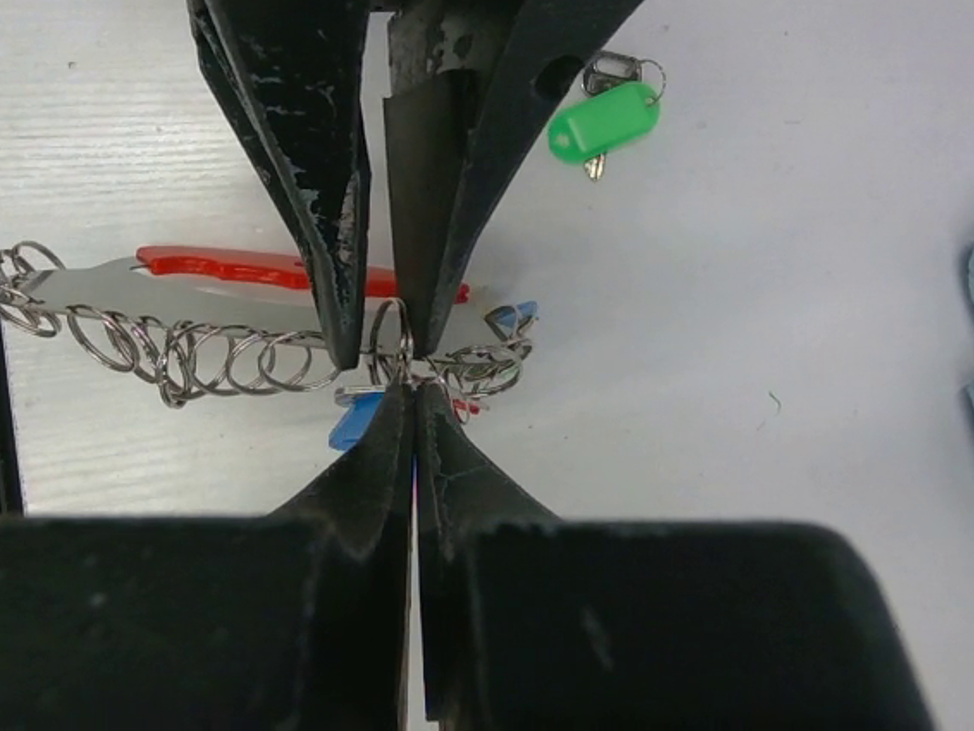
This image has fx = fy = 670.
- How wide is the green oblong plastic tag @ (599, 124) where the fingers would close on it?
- 0.9 inches
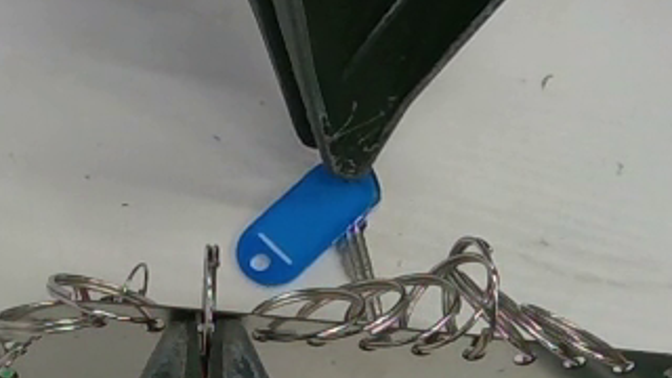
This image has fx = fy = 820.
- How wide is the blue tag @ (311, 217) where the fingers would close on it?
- 0.8 inches
